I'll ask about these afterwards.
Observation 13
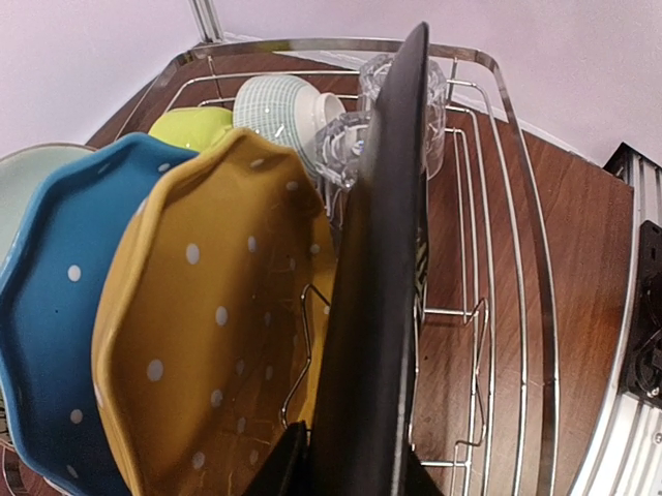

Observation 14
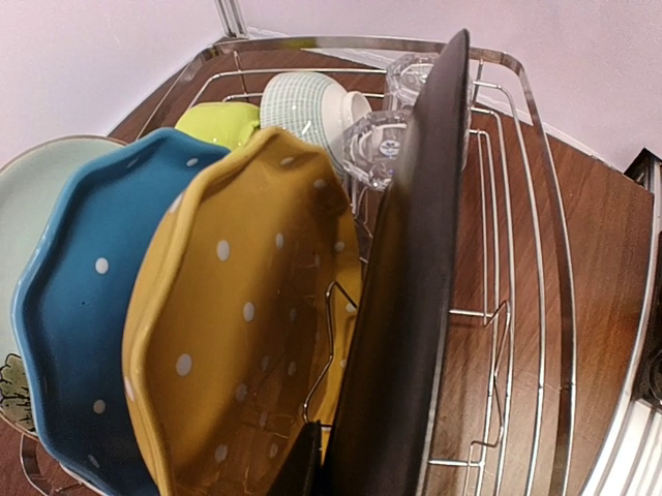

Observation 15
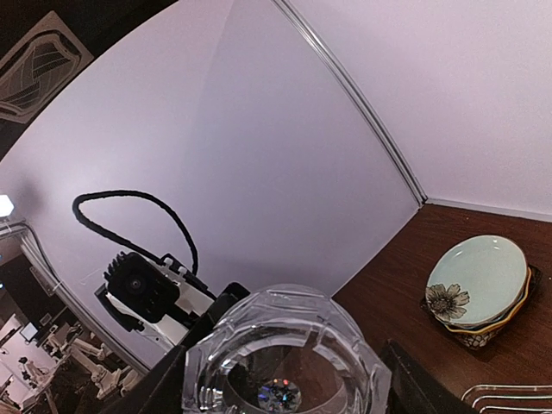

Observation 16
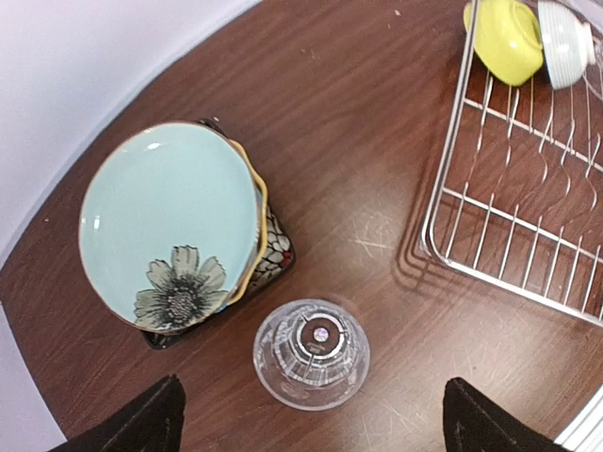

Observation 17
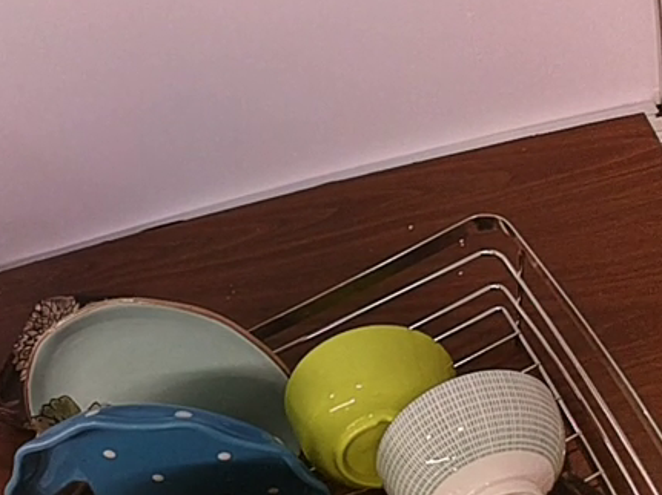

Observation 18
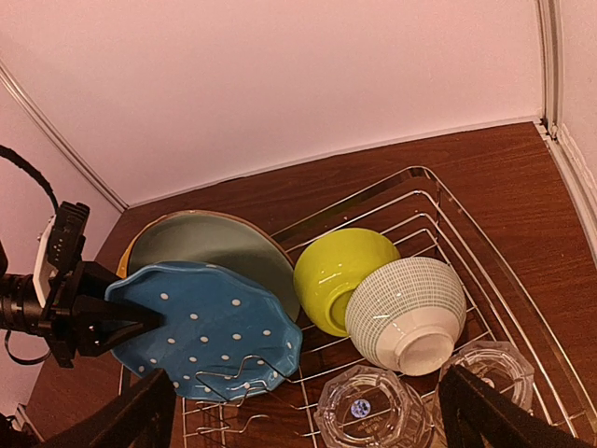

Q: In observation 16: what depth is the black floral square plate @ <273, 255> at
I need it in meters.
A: approximately 0.297 metres
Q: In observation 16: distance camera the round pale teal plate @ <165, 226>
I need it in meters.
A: approximately 0.276 metres
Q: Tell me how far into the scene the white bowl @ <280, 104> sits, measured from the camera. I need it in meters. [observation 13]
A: approximately 0.231 metres
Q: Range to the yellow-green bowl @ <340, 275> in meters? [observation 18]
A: approximately 0.267 metres
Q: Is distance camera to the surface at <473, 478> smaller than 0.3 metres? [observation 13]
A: yes
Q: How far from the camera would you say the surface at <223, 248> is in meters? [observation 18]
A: approximately 0.309 metres
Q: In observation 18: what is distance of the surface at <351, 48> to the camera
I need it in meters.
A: approximately 0.450 metres
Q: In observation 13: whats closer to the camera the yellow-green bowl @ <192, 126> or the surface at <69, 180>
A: the surface at <69, 180>
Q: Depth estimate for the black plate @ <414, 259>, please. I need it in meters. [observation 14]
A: approximately 0.056 metres
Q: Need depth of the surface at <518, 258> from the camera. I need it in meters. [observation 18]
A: approximately 0.302 metres
